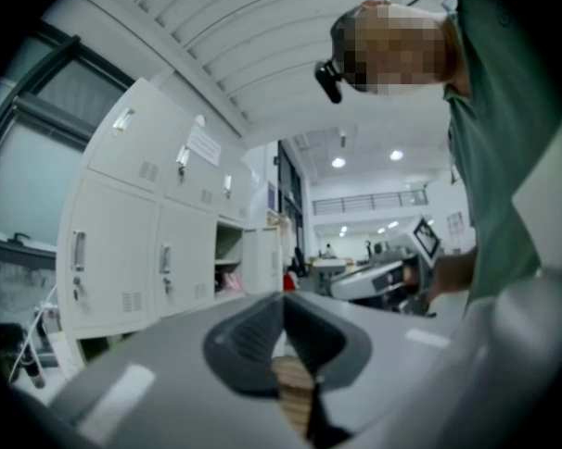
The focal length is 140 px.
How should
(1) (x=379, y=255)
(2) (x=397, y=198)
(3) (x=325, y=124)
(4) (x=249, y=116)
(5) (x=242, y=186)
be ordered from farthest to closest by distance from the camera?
(2) (x=397, y=198) → (4) (x=249, y=116) → (3) (x=325, y=124) → (5) (x=242, y=186) → (1) (x=379, y=255)

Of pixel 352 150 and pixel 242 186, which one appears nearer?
pixel 242 186

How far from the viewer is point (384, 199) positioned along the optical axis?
17.899ft

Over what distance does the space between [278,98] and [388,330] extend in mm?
1929

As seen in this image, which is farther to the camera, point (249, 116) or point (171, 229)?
point (249, 116)

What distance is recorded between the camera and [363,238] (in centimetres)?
569.3

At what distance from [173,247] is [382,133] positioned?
238.49 inches

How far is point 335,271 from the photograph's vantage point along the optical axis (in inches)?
62.76

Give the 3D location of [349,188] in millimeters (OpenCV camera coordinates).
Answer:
(3193, -1698, 6056)

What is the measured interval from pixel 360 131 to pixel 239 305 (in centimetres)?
563.9

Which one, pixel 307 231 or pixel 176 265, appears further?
pixel 307 231

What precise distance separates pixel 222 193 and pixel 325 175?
21.600ft

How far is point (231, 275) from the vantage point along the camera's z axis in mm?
831

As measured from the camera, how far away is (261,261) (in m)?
0.83

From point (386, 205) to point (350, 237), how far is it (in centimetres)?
222.4

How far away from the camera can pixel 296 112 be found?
135.9cm

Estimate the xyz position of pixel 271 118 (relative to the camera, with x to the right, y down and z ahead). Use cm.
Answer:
(-12.2, -131.7, 148.9)

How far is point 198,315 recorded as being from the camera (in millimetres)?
59

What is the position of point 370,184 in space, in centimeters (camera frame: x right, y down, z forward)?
(417.1, -186.1, 573.3)

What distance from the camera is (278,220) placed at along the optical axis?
2.01m

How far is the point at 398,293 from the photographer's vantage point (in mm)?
155

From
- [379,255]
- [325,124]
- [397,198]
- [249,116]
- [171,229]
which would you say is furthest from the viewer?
[397,198]

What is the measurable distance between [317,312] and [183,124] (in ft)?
2.66
